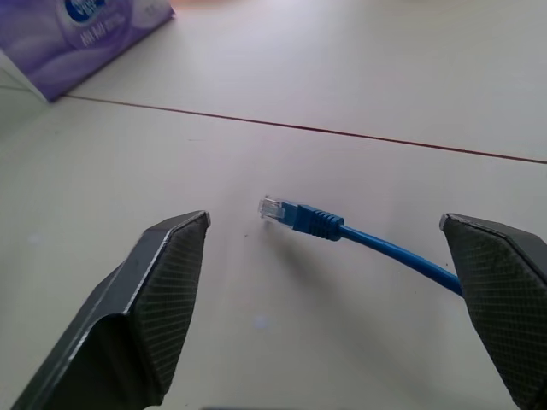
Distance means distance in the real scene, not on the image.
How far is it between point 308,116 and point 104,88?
0.17 m

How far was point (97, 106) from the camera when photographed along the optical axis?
0.803ft

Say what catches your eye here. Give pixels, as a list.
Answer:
- blue Ethernet cable [377, 243]

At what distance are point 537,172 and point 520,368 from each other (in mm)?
120

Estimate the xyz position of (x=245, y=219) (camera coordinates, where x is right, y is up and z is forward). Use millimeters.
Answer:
(-11, -7, 156)

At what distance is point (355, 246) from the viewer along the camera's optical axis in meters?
0.14

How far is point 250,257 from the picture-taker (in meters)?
0.14

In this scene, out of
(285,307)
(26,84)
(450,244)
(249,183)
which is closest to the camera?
(450,244)

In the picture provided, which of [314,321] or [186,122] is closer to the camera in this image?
[314,321]

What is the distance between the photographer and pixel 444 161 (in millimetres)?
160

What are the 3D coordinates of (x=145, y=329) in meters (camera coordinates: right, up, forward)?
(-0.023, -0.023, 0.061)

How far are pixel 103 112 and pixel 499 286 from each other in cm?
25.1

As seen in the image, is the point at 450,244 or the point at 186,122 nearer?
the point at 450,244

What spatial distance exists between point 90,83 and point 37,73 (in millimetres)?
36

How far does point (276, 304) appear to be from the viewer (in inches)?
5.11

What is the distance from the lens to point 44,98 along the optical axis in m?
0.25

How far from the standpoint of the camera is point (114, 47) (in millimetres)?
278

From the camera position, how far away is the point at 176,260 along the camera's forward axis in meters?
0.07
